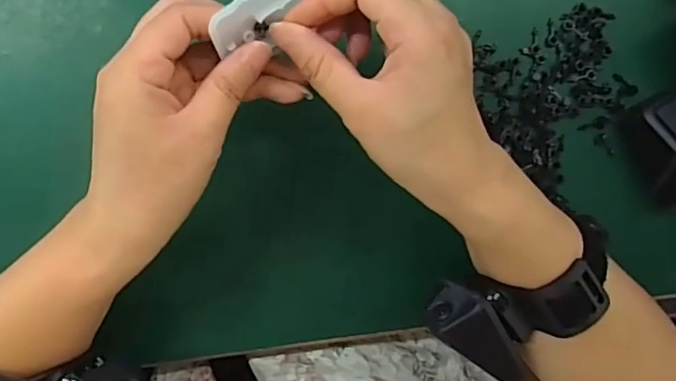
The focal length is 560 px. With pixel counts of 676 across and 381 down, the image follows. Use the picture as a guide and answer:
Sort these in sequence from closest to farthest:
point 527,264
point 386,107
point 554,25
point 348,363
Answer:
1. point 386,107
2. point 527,264
3. point 554,25
4. point 348,363

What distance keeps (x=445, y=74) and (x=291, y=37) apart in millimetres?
72

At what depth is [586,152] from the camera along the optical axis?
35.6 centimetres

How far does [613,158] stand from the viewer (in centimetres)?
35.6

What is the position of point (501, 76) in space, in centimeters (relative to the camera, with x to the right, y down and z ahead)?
(10.1, -7.1, 34.3)

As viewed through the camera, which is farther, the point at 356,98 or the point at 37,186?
the point at 37,186

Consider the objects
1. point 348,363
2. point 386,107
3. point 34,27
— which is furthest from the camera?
point 348,363

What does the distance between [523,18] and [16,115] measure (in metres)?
0.305

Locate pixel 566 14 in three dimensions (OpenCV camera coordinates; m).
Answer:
(0.142, -0.110, 0.343)

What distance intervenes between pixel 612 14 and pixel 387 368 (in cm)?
27.4

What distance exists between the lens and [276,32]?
0.254 metres

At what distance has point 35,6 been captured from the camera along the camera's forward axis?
30.9cm

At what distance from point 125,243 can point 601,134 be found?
283 mm

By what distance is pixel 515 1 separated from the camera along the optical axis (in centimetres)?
33.8

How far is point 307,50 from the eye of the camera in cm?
25.1

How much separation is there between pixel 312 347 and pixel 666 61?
0.296 meters

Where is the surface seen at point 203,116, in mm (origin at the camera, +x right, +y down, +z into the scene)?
(-58, -33, 244)

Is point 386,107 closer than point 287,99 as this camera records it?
Yes

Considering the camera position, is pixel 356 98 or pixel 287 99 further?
pixel 287 99

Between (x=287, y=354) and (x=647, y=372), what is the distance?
21.9 centimetres

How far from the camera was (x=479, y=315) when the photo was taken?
11.26 inches

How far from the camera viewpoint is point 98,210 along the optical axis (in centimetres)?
24.1

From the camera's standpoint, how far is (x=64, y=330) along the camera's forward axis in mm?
261
